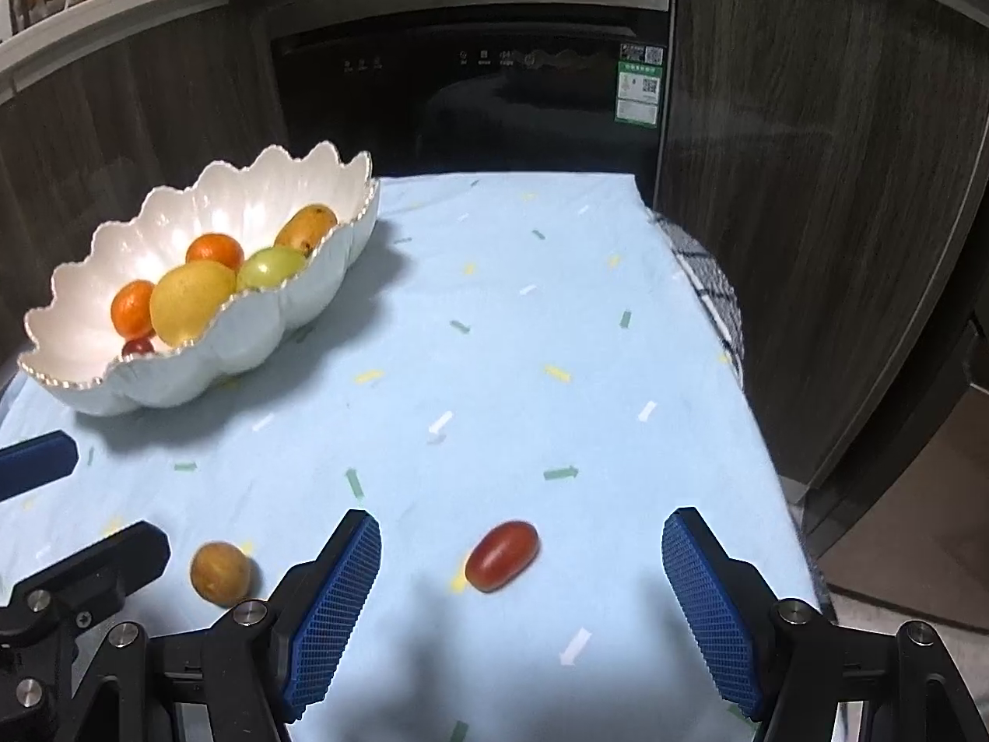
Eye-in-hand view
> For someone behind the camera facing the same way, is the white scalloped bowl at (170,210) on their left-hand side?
Yes
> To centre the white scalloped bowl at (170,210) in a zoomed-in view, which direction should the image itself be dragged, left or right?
Right
